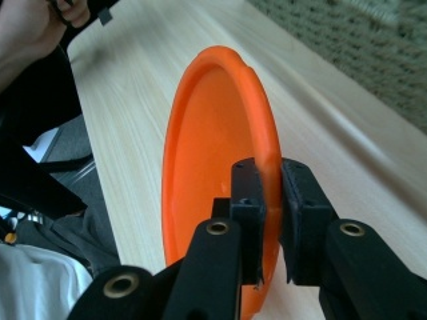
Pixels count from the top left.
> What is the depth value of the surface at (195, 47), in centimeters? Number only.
34.5
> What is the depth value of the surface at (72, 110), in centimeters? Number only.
140.9
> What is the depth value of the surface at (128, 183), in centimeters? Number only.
29.5
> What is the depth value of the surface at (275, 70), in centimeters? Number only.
26.8
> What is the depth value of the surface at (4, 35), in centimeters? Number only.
36.2
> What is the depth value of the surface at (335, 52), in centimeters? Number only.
22.2
